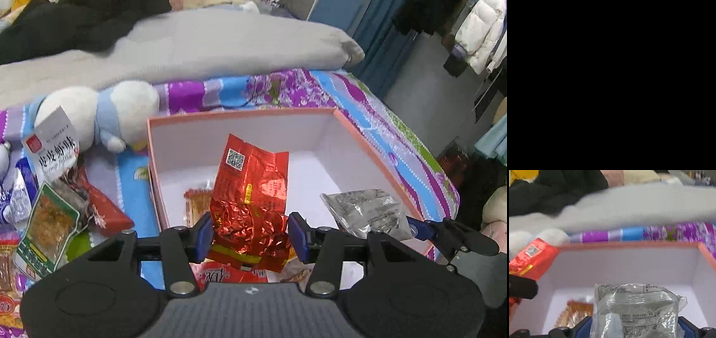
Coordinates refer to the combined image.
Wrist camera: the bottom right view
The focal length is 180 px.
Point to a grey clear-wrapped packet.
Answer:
[634,318]

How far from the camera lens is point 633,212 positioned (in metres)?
0.620

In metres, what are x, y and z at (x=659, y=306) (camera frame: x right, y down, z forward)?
(0.033, 0.037, 0.122)

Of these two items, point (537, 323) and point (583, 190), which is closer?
point (537, 323)

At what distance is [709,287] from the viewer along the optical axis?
31.0cm

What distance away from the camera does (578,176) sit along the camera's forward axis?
2.697ft

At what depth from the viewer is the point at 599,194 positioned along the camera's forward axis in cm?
86.0

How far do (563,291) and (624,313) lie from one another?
0.319m

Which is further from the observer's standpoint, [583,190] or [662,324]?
[583,190]

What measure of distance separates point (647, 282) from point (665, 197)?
0.480 m

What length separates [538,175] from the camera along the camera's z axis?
2.809 ft

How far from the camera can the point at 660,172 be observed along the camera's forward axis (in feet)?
3.988

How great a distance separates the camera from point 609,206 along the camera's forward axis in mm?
700

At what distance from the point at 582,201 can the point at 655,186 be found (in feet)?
1.235

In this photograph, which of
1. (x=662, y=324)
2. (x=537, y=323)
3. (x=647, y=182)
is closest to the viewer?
(x=662, y=324)

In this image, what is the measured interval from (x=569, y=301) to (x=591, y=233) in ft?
0.737

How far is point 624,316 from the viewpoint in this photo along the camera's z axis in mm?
120

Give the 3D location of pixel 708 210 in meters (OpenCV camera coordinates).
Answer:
(0.376, -0.183, 0.653)
